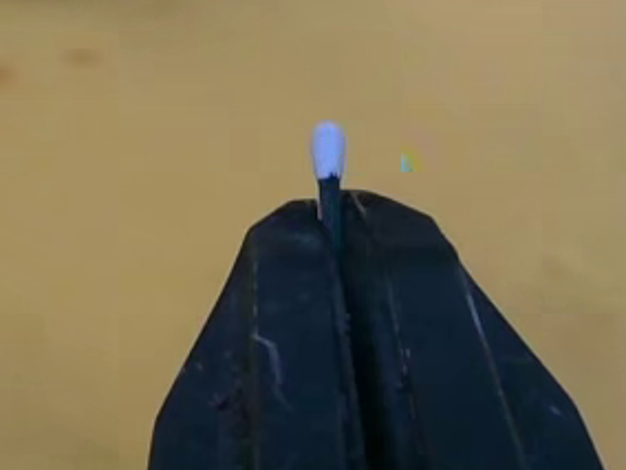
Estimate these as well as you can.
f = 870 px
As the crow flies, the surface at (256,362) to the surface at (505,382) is 2.0 cm.
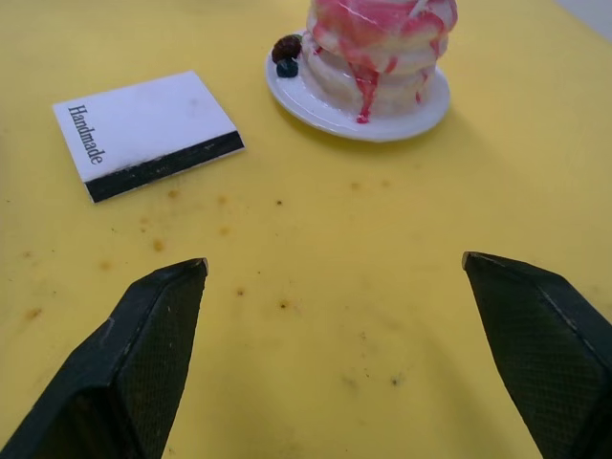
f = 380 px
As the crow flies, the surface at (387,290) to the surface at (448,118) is 14.0 cm.
